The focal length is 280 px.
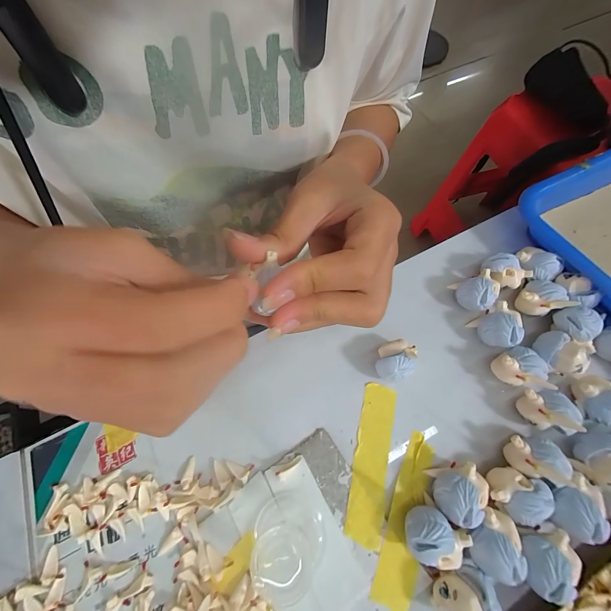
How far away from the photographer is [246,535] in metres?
0.149

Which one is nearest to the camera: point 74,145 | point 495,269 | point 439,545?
point 439,545

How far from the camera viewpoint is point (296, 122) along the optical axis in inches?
8.01

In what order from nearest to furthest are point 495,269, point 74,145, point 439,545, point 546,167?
point 439,545 < point 74,145 < point 495,269 < point 546,167

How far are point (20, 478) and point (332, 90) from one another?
322 mm

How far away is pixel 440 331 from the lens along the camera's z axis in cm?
19.6

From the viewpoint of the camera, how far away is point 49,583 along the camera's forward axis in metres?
0.145

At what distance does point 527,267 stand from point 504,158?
733mm

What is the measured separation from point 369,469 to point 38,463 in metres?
0.202

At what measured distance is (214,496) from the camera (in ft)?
0.513

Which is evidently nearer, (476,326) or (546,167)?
(476,326)

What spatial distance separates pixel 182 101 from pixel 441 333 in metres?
0.222

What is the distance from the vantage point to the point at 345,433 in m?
0.171

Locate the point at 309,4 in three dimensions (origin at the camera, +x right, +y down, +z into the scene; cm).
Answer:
(0.2, -17.3, 16.1)

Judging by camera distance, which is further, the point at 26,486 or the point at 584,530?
the point at 26,486

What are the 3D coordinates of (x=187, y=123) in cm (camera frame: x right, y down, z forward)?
(-7.4, -11.5, 17.6)

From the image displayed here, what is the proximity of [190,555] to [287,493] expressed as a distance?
0.058 metres

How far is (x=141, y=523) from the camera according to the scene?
154mm

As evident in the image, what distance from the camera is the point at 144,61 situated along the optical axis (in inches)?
5.92

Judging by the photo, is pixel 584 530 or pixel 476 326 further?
pixel 476 326

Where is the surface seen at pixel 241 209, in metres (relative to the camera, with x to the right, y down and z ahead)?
(-0.058, -0.086, 0.252)

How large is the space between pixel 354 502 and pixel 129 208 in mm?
230

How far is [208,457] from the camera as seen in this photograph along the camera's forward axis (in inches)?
6.66
